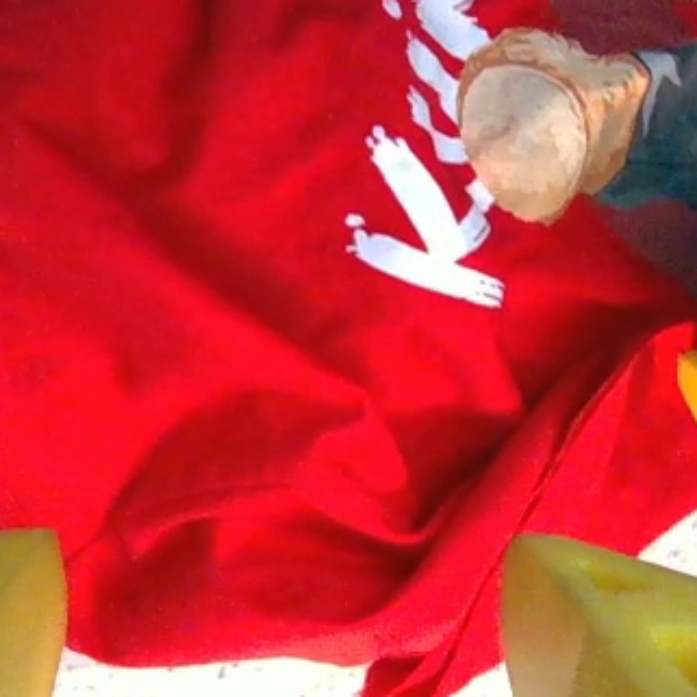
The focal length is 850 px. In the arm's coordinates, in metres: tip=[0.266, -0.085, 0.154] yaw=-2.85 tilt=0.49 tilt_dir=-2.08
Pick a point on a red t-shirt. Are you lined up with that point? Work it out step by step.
Red t-shirt: pixel (252, 350)
Where the gripper would land: (106, 346)
Gap right in the image ≈ 0.034 m
Gap up in the image ≈ -0.001 m
Image right, in the arm's axes = (cos(yaw), sin(yaw)) = (cos(-2.85), sin(-2.85)) = (-0.958, -0.287)
Image up, in the arm's axes = (-sin(yaw), cos(yaw)) = (0.287, -0.958)
Move = gap right × image right + gap up × image up = 0.034 × (-0.958, -0.287) + (-0.001) × (0.287, -0.958) = (-0.033, -0.009) m
Goal = tip + move = (0.266, -0.085) + (-0.033, -0.009) = (0.233, -0.094) m
Distance to move = √((-0.033)² + (-0.009)²) = 0.034 m
Lined up (within 0.02 m)? 0.034 ≥ 0.02, so no
